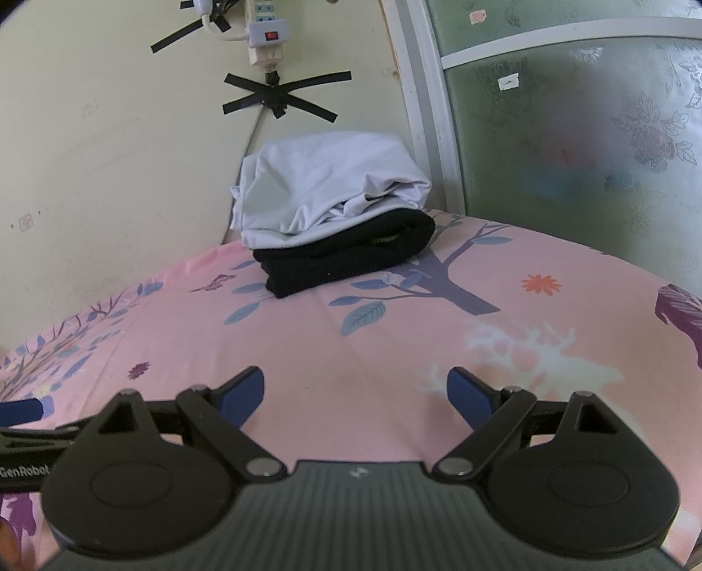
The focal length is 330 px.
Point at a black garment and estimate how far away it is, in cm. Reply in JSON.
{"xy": [388, 238], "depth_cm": 31.7}
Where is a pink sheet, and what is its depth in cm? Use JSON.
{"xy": [356, 357], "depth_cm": 20.6}
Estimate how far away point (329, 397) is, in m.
0.178
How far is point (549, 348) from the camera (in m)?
0.170
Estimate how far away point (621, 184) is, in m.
0.276
